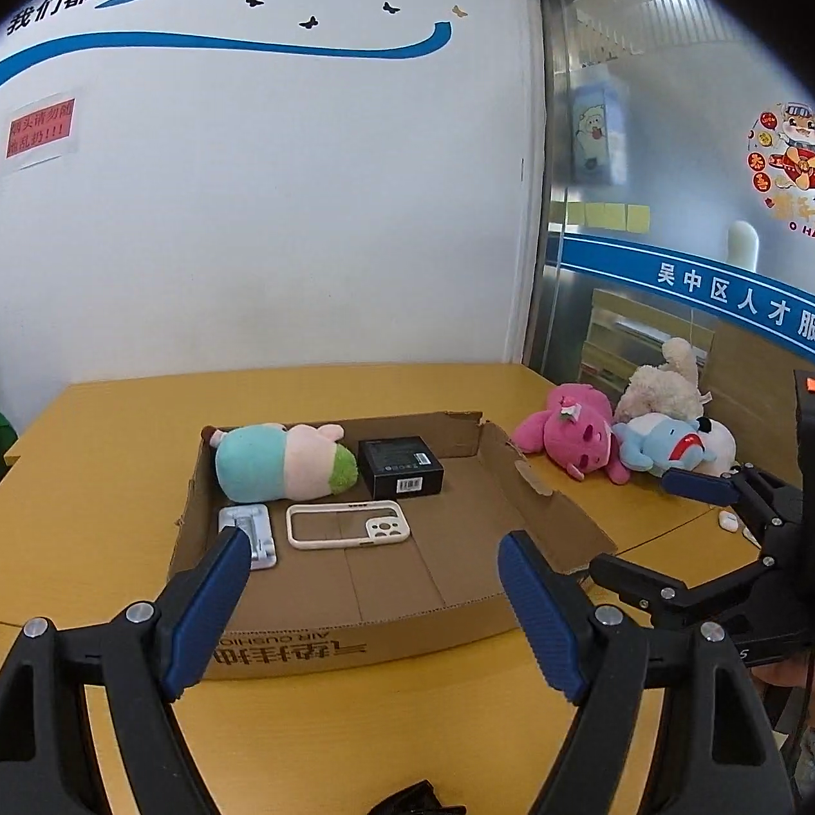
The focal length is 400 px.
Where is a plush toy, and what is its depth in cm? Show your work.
Pixel: (268, 461)
Endpoints: (215, 465), (355, 459)
Size in pixels = sqrt((355 - 215)^2 + (465 - 459)^2) = 140 px
Actual size: about 17.8 cm
Distance = focal length * actual size / size in pixels = 400 * 17.8 / 140 = 50.9 cm
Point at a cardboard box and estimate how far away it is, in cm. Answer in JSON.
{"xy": [322, 609], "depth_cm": 36.6}
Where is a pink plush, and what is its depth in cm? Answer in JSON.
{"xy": [572, 429], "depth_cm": 59.4}
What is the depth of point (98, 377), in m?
0.88
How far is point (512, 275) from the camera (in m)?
1.07
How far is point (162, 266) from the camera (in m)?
0.82
